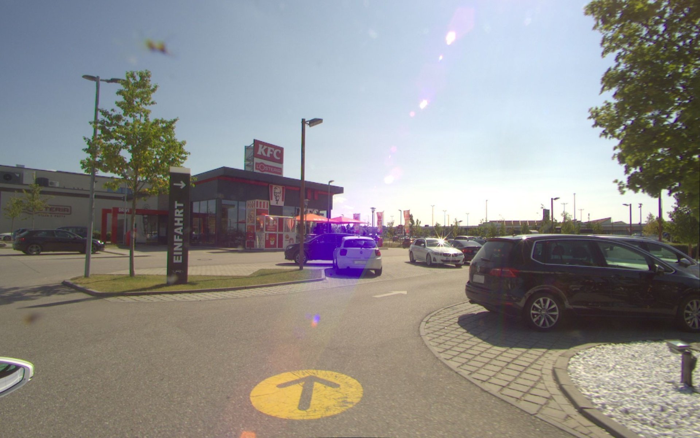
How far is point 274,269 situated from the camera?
1438cm

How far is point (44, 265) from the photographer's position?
14.3 metres

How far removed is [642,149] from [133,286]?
10.2 m

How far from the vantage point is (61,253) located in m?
20.9

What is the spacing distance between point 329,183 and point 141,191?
846 inches

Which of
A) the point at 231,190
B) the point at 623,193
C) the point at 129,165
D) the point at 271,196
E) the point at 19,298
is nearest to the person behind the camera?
the point at 623,193

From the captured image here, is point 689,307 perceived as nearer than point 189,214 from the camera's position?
Yes

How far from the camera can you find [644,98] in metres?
2.90

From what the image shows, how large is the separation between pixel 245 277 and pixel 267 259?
8.85m

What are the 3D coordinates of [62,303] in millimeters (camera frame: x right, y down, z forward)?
(-5796, 1511, 7215)

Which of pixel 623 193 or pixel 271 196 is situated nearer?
pixel 623 193

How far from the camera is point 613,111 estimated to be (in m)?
3.68

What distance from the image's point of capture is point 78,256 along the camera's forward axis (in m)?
18.4

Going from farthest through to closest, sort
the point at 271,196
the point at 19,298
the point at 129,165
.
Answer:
1. the point at 271,196
2. the point at 129,165
3. the point at 19,298

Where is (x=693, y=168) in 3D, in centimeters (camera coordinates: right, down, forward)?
(286, -46, 299)

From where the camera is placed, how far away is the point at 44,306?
6.89 m

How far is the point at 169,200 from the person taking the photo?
37775 mm

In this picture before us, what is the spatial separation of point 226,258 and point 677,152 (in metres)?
20.1

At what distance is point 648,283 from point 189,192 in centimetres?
1017

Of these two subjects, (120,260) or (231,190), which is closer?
(120,260)

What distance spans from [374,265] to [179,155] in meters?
7.45

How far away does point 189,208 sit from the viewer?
971cm

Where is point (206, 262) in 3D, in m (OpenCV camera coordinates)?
(-7.27, 1.77, 18.07)
